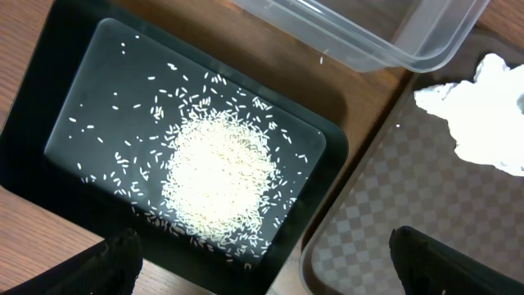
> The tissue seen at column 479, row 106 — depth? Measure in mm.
~245 mm
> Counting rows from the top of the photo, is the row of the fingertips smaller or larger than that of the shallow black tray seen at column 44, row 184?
larger
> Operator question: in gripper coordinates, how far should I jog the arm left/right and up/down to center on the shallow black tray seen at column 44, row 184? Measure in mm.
211 mm to the left; 72 mm down
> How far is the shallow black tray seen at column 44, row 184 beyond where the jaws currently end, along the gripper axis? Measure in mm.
~141 mm
